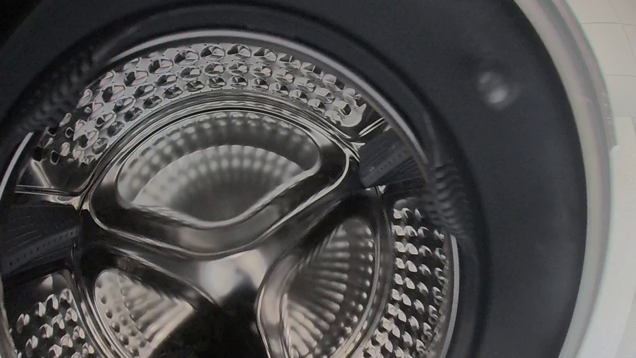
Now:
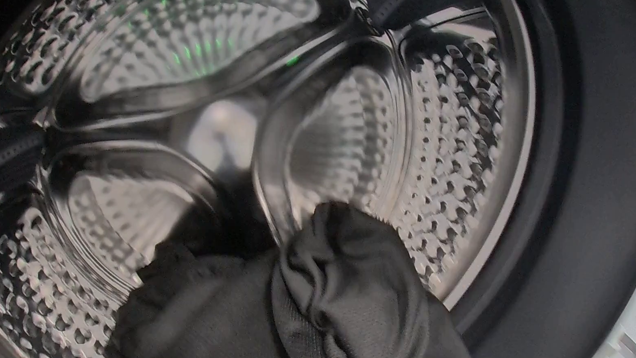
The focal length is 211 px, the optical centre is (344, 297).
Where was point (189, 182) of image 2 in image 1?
[203, 307]
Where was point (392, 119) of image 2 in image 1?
[370, 261]
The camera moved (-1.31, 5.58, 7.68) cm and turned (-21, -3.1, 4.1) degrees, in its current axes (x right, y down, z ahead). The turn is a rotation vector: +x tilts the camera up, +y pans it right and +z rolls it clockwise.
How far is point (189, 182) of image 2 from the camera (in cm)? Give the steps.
In image 1: (203, 307)
Lens distortion: too large to triangulate
Depth by eye ≈ 17.6 cm
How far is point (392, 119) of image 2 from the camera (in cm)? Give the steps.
In image 1: (370, 261)
Lens distortion: too large to triangulate
Depth by eye ≈ 23.6 cm
